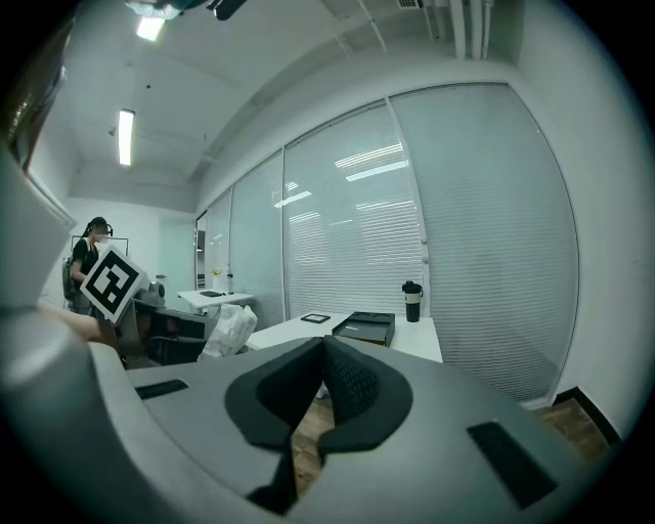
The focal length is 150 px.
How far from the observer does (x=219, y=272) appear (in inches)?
70.78

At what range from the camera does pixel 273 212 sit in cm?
141.1

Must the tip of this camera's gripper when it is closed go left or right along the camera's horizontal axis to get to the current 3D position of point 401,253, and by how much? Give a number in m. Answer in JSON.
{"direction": "right", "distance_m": 0.433}

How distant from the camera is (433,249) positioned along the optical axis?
746mm

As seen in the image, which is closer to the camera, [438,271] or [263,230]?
[438,271]

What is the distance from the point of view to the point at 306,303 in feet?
3.875

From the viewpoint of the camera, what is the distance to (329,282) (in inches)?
42.51

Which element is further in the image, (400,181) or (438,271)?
(400,181)

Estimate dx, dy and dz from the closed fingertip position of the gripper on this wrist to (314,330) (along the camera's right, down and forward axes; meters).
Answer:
(-0.057, 0.305, 0.633)

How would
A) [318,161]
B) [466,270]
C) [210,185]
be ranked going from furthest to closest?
[210,185] > [318,161] > [466,270]

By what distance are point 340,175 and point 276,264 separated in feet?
3.014

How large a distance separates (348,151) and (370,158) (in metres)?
0.201

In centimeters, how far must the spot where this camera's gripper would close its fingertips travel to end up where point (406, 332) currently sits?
66.6

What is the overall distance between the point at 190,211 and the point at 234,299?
319.6 centimetres

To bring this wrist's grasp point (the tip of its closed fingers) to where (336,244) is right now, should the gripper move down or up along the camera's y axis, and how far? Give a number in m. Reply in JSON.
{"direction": "up", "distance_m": 0.159}

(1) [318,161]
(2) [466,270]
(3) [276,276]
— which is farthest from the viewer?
(3) [276,276]

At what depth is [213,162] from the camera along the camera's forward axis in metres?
2.456

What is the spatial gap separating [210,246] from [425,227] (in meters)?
2.993

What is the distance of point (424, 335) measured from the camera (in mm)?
541

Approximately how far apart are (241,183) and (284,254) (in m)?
1.375

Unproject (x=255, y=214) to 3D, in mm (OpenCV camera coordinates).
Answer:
(-796, -498, 1584)

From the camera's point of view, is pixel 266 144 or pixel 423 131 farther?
pixel 266 144

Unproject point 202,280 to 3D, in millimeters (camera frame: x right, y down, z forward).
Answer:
(-2867, 494, 2958)

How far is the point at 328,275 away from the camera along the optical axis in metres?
1.087

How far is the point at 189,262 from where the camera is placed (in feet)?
9.374

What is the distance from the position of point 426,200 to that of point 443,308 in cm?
61.2

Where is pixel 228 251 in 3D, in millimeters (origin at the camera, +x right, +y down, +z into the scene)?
(-1337, -110, 1889)
